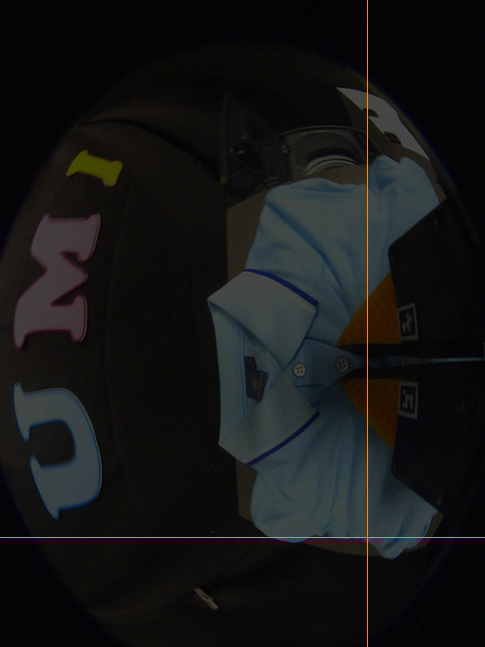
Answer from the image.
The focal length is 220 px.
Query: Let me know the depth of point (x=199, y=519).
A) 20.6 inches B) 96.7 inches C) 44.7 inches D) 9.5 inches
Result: A)
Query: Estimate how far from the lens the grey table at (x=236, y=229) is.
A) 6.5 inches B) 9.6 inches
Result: B)
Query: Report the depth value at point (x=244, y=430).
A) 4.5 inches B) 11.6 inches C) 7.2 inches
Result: C)
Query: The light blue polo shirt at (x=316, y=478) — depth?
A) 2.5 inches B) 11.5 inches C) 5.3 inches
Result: C)
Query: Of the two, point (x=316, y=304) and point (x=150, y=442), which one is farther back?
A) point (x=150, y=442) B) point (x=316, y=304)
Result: A)
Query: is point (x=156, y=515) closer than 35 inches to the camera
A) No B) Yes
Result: B)
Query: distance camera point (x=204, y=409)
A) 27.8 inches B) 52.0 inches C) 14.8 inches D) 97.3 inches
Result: A)
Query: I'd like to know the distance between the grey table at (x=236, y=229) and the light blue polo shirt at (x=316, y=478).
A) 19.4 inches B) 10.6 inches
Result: B)
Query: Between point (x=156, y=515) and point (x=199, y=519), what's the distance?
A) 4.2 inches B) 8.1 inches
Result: B)
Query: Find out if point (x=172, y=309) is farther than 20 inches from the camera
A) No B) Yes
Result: B)
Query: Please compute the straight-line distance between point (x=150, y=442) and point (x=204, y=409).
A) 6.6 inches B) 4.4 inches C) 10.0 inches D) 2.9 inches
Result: C)
